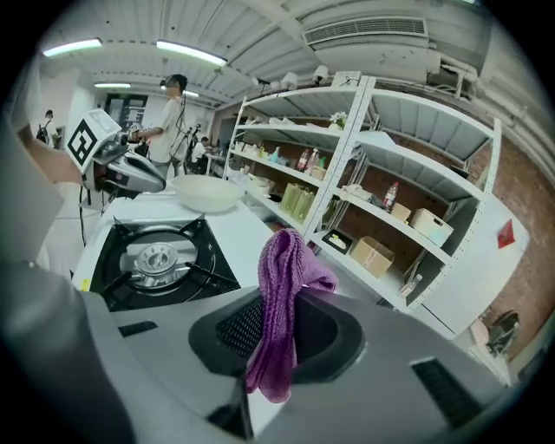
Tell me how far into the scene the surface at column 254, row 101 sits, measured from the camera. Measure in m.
Roughly 1.533 m.

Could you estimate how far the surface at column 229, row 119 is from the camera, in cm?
247.3 cm from the camera.

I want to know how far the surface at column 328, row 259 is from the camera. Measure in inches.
About 60.9 in.

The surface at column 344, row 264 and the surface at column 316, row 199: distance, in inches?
Straight line: 21.7 in.

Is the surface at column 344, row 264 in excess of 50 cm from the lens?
Yes

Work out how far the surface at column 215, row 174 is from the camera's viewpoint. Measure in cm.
Somewhere near 404.6 cm.

